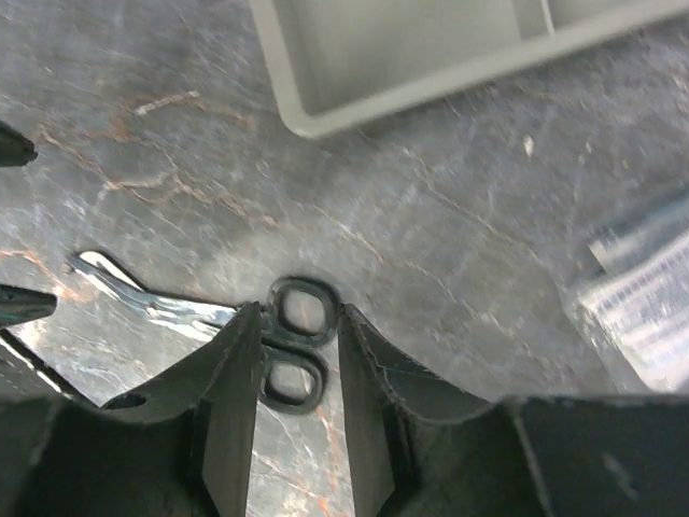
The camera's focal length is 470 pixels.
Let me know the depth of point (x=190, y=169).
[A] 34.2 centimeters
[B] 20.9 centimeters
B
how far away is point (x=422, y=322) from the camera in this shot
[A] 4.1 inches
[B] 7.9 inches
B
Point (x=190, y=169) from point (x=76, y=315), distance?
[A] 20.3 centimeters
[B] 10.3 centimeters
B
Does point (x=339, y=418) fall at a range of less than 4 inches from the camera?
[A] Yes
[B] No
B
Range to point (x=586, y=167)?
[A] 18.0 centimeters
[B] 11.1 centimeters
A
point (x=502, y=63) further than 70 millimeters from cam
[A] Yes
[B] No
A
